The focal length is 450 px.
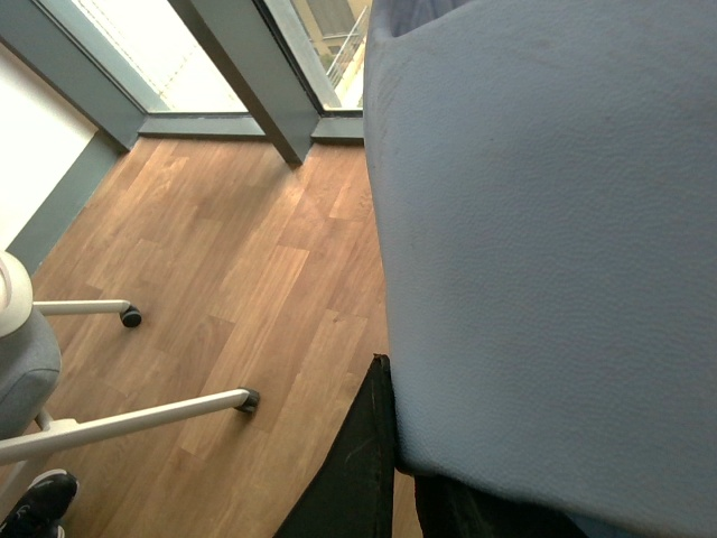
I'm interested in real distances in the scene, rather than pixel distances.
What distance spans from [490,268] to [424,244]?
0.039 feet

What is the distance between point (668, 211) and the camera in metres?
0.064

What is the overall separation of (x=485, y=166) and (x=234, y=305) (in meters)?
1.022

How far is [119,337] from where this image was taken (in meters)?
1.126

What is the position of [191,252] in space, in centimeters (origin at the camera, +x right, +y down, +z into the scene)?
(-44.7, -6.0, 119.0)

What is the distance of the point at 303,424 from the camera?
0.824 meters

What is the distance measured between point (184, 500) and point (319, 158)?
0.847m

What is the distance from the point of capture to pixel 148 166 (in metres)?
1.513

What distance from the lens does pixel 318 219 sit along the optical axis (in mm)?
1079

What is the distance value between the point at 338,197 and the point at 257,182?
0.286 meters

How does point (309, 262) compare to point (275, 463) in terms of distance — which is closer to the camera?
point (275, 463)

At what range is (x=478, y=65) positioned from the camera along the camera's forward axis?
0.068 meters

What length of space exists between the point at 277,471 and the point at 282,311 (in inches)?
12.91

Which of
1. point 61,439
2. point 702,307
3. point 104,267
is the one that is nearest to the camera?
point 702,307

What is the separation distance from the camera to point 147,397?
994mm

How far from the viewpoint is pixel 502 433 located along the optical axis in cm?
6.6

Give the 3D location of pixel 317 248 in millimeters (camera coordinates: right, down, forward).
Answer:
(-94, -62, 1032)

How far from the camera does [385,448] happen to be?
0.068 meters

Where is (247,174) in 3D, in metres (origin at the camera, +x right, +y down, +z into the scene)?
(-0.319, -0.289, 1.278)

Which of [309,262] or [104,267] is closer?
[309,262]

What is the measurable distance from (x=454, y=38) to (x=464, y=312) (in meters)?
0.044

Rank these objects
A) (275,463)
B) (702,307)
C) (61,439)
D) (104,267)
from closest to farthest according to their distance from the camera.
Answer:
(702,307), (61,439), (275,463), (104,267)

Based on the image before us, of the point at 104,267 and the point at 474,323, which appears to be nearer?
the point at 474,323
